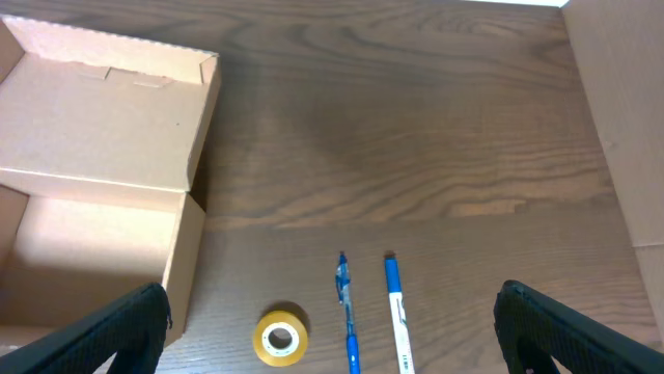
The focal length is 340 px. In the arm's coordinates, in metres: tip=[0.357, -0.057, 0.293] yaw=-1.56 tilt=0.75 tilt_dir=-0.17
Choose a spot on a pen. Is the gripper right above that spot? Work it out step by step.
Pen: pixel (342, 276)
Where the gripper would land: (285, 295)
Offset right in the picture ≈ 0.066 m
Offset up in the picture ≈ 0.021 m
Picture right, in the arm's axes = (cos(yaw), sin(yaw)) = (cos(-1.56), sin(-1.56)) = (0.011, -1.000)
Picture up, in the arm's axes = (-sin(yaw), cos(yaw)) = (1.000, 0.011)
Move = offset right × picture right + offset up × picture up = 0.066 × (0.011, -1.000) + 0.021 × (1.000, 0.011) = (0.022, -0.066) m
Target = tip + move = (0.357, -0.057) + (0.022, -0.066) = (0.379, -0.123) m
Distance to move = √(0.022² + (-0.066)²) = 0.070 m
Lined up (within 0.02 m)? 0.070 ≥ 0.02, so no
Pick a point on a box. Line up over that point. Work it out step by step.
Box: pixel (109, 95)
Where the gripper would land: (285, 295)
Offset right in the picture ≈ -0.185 m
Offset up in the picture ≈ 0.188 m
Picture right, in the arm's axes = (cos(yaw), sin(yaw)) = (cos(-1.56), sin(-1.56)) = (0.011, -1.000)
Picture up, in the arm's axes = (-sin(yaw), cos(yaw)) = (1.000, 0.011)
Move = offset right × picture right + offset up × picture up = -0.185 × (0.011, -1.000) + 0.188 × (1.000, 0.011) = (0.186, 0.187) m
Target = tip + move = (0.357, -0.057) + (0.186, 0.187) = (0.543, 0.130) m
Distance to move = √(0.186² + 0.187²) = 0.264 m
Lined up before the move (within 0.02 m)? 0.264 ≥ 0.02, so no
